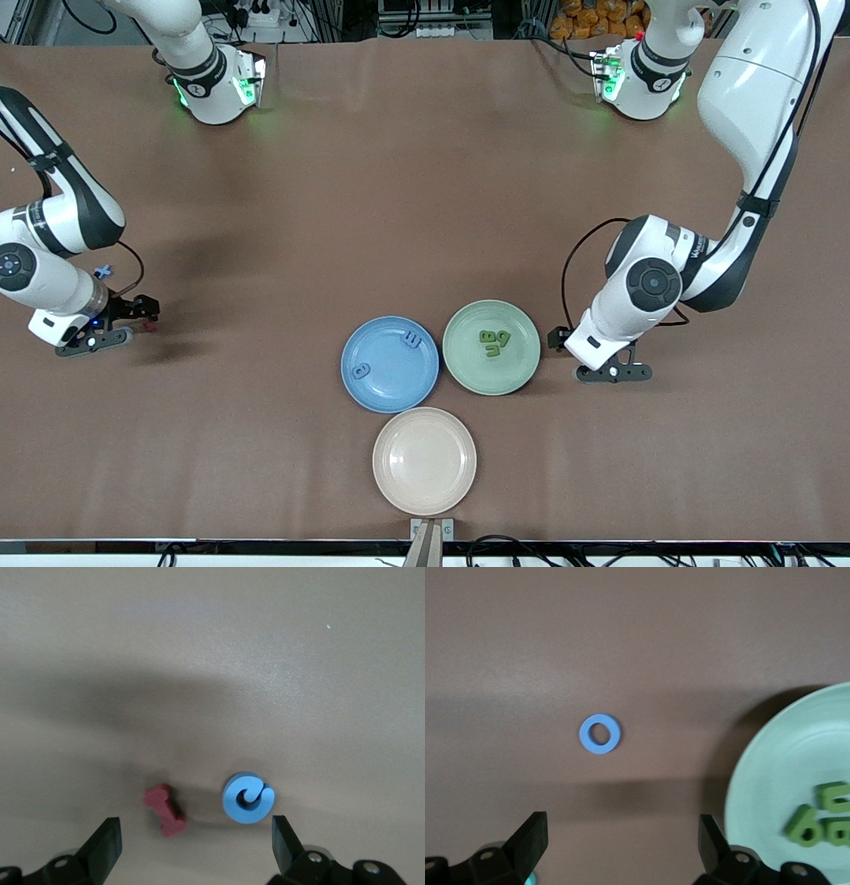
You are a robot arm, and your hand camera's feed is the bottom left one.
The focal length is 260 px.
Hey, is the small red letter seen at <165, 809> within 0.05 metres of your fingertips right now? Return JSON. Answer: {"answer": true}
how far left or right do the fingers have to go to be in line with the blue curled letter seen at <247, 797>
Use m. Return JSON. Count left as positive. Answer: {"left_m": -0.032}
